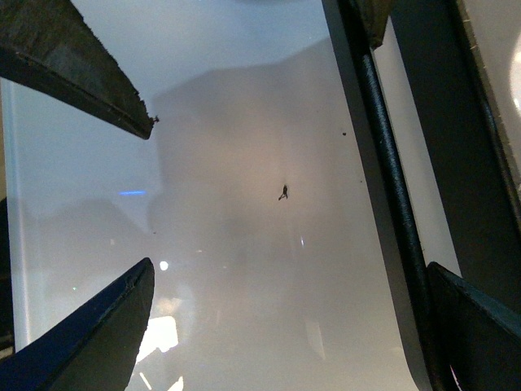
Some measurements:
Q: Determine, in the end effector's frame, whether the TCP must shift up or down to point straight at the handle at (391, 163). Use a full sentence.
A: For pointing at the handle at (391, 163), the required vertical shift in the gripper's frame is up.
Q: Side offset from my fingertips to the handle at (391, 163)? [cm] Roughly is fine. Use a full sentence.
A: The left/right displacement of the handle at (391, 163) relative to the tool tip is 3 centimetres to the right.
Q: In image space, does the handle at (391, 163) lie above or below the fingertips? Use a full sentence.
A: In the photo, the handle at (391, 163) is above the fingertips.
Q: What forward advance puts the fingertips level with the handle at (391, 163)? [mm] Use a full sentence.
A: Depth-wise, along the approach, the handle at (391, 163) lies in front of the fingers by 8 millimetres.
